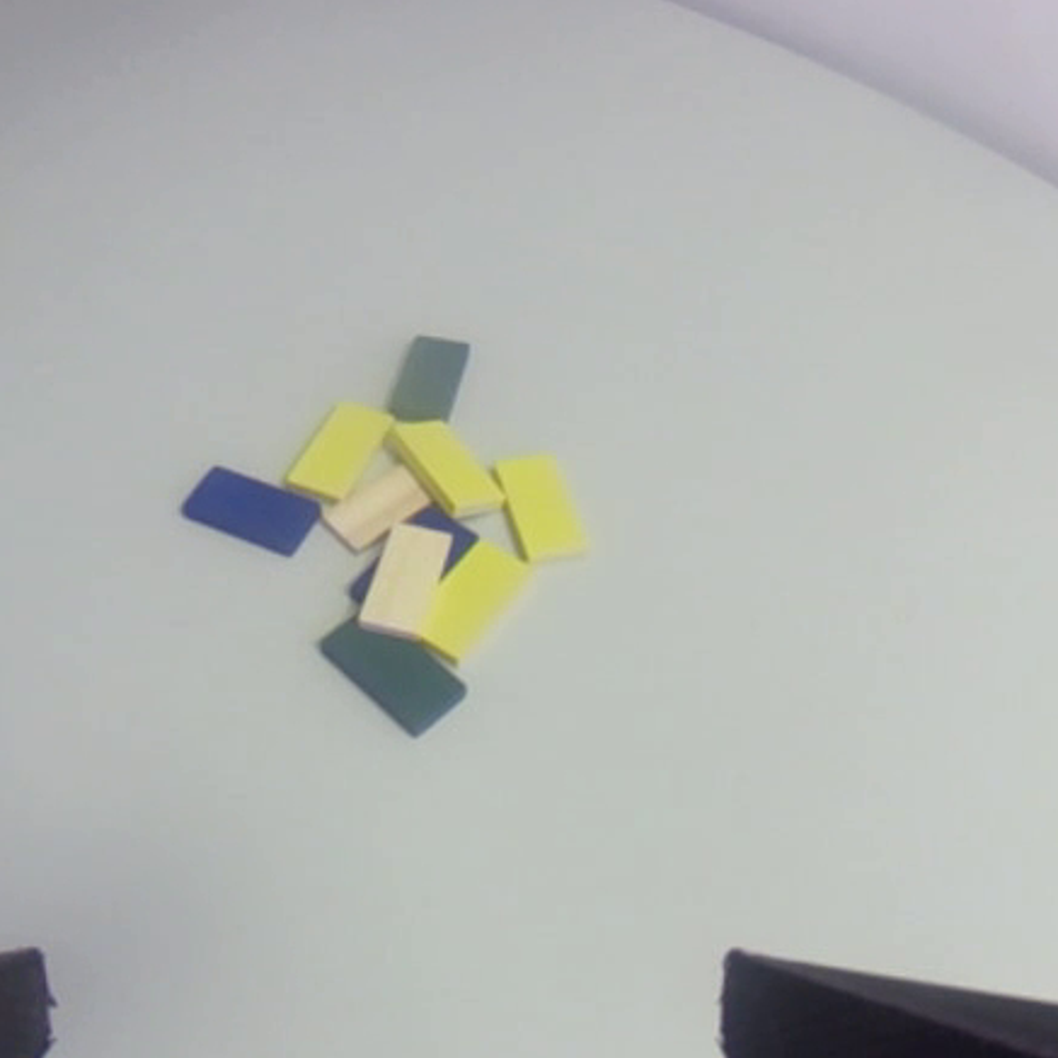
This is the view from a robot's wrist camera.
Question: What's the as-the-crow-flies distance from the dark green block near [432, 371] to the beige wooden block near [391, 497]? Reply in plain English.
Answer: About 62 mm.

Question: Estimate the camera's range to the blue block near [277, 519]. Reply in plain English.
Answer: 358 mm, roughly.

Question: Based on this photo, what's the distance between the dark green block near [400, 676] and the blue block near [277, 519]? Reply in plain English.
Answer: 73 mm or so.

